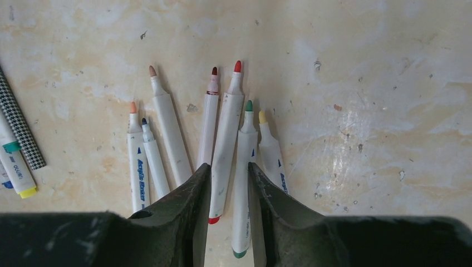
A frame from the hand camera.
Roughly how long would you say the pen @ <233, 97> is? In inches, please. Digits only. 4.4
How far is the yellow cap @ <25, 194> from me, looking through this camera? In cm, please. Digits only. 20.3
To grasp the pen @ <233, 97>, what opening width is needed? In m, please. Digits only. 0.012
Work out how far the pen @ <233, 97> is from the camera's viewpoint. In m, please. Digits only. 0.146
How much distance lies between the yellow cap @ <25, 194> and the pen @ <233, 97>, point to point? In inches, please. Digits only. 7.9
